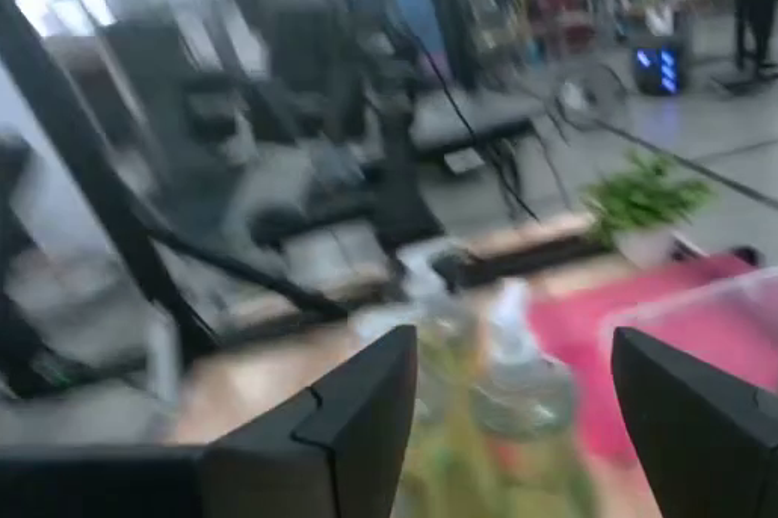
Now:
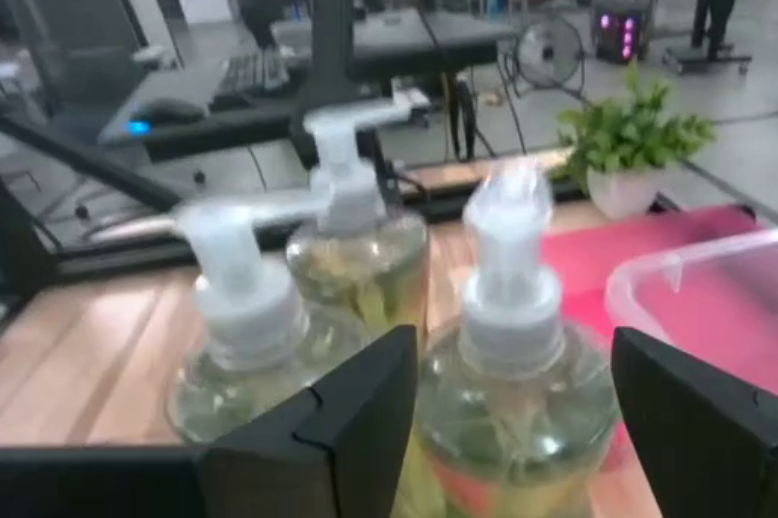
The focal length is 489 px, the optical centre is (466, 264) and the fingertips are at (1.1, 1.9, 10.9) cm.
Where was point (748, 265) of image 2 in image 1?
[743, 299]
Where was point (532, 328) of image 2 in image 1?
[524, 364]
